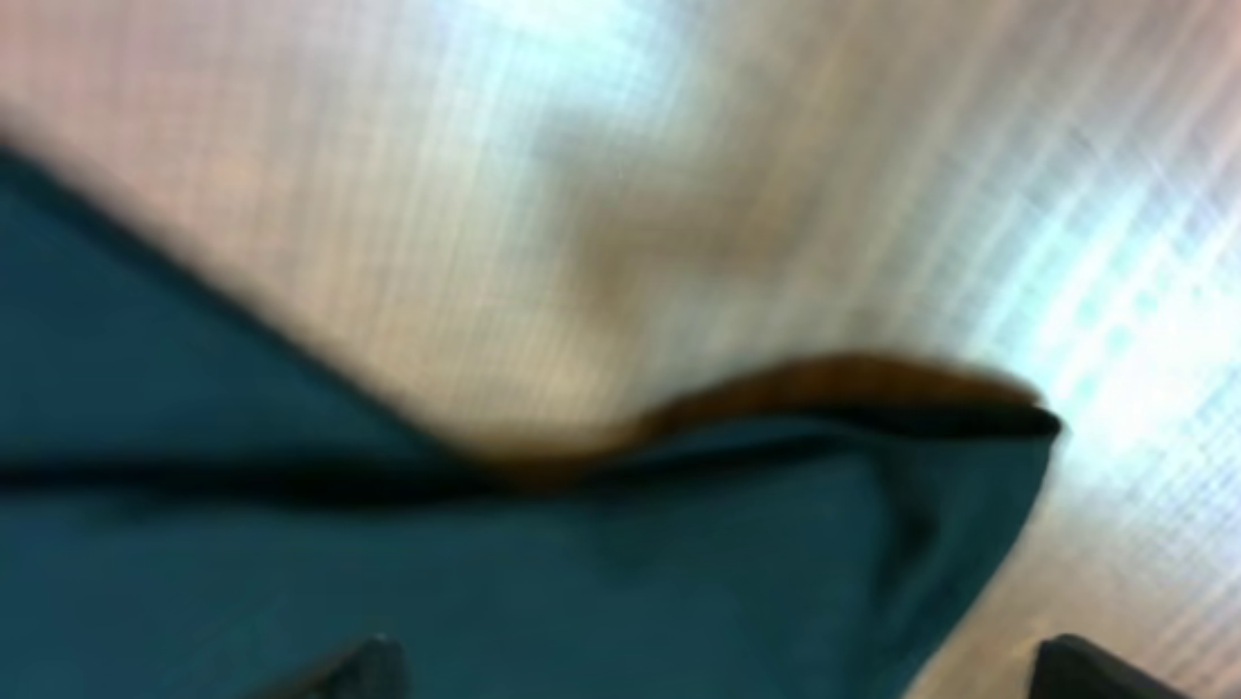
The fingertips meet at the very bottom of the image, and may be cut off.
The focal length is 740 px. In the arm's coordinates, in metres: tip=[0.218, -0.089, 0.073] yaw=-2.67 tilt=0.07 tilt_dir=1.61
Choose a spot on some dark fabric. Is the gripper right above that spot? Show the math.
Dark fabric: pixel (670, 625)
Going straight down, the gripper lands at: (729, 384)
Gap right in the image: about -0.016 m
Gap up in the image: about -0.076 m
Image right, in the arm's axes = (cos(yaw), sin(yaw)) = (cos(-2.67), sin(-2.67)) = (-0.891, -0.454)
Image up, in the arm's axes = (-sin(yaw), cos(yaw)) = (0.454, -0.891)
Move = gap right * image right + gap up * image up = -0.016 * (-0.891, -0.454) + (-0.076) * (0.454, -0.891) = (-0.020, 0.075) m
New position = tip + move = (0.218, -0.089) + (-0.020, 0.075) = (0.198, -0.014) m
Distance to move = sqrt((-0.020)^2 + 0.075^2) = 0.078 m
Lined up (within 0.02 m)? 0.078 >= 0.02, so no
